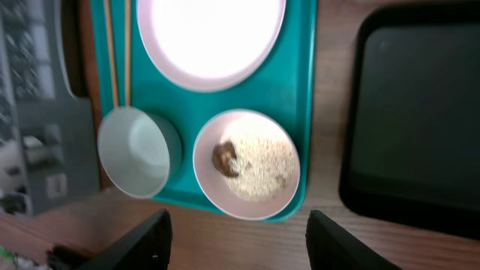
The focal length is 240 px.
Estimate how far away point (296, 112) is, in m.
0.27
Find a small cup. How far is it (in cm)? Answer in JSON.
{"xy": [139, 138], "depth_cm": 36.0}
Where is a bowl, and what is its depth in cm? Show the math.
Pixel: (247, 210)
Endpoints: (193, 165), (299, 165)
Size in the image = 299 - 193 = 106 px
Actual size ≈ 12.0 cm
Depth = focal length * actual size / size in the image = 240 * 12.0 / 106 = 27.2 cm
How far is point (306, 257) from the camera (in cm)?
30.1
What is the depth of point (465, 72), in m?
0.21
